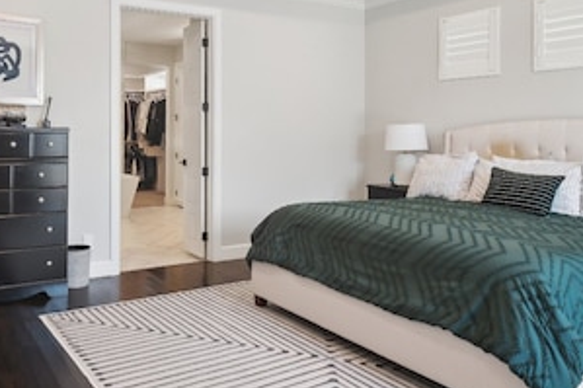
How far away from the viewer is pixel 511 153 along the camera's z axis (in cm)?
462

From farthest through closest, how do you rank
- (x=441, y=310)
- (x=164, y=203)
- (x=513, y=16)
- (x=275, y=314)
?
1. (x=164, y=203)
2. (x=513, y=16)
3. (x=275, y=314)
4. (x=441, y=310)

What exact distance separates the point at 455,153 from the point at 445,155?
0.21 meters

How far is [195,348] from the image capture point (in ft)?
10.1

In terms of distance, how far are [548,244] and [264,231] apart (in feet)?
5.48

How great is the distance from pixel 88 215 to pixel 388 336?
2.62 meters

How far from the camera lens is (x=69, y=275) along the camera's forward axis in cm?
403

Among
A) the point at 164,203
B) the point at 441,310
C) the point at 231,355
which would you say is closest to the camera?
the point at 441,310

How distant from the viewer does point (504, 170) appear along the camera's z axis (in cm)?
411

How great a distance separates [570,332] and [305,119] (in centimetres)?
363

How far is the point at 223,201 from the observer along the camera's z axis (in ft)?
16.7

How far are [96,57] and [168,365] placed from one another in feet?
8.41

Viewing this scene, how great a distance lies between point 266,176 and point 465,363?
315cm

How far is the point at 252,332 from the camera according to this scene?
3354 millimetres

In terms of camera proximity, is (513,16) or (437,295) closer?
(437,295)

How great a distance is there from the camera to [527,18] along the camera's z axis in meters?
4.55

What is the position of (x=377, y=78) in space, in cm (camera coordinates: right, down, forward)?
(87, -122, 580)

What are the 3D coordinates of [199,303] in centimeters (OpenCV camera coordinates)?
(-65, 74, 386)

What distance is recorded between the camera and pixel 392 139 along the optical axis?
5160 millimetres

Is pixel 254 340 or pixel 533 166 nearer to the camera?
pixel 254 340

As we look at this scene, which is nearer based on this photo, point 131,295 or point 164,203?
point 131,295

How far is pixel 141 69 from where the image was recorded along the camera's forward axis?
9299 mm

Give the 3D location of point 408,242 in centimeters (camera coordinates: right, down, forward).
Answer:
(54, 22, 277)
